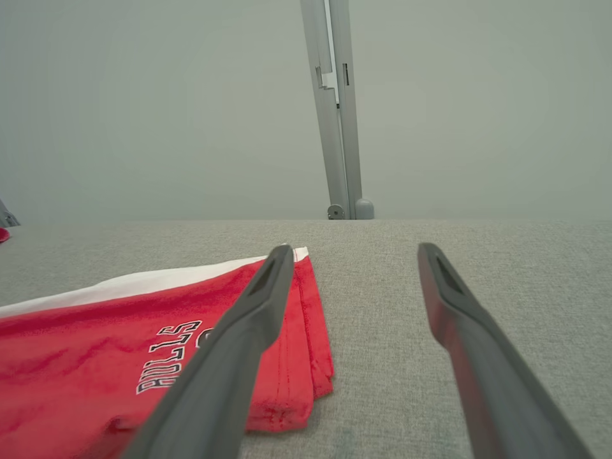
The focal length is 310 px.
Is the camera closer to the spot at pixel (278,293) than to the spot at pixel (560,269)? Yes
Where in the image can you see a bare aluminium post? (331,109)
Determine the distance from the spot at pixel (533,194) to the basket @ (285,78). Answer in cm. Basket not found
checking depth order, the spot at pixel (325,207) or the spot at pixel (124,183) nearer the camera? The spot at pixel (325,207)
